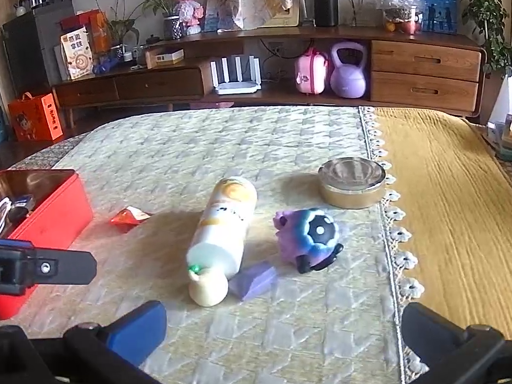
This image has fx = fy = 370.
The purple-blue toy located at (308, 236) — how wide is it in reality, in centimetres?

5.1 centimetres

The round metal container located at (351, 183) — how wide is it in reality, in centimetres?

6.9 centimetres

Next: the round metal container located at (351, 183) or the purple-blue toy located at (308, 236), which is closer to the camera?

the purple-blue toy

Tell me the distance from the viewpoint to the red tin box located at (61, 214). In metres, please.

0.341 metres

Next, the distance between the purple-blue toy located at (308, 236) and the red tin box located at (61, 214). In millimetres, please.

267 millimetres

